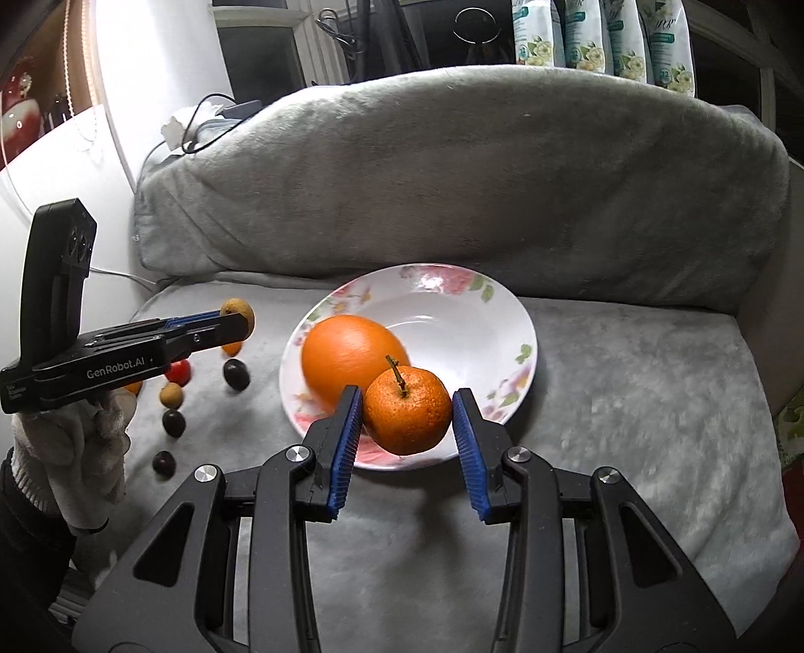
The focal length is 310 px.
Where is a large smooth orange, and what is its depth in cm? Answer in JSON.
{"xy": [344, 350], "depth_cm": 16.7}
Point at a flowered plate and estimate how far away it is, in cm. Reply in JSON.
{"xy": [462, 327], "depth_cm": 23.7}
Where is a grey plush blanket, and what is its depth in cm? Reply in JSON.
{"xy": [571, 184], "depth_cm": 18.7}
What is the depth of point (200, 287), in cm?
40.7
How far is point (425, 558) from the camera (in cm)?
12.8
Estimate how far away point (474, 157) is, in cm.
19.7
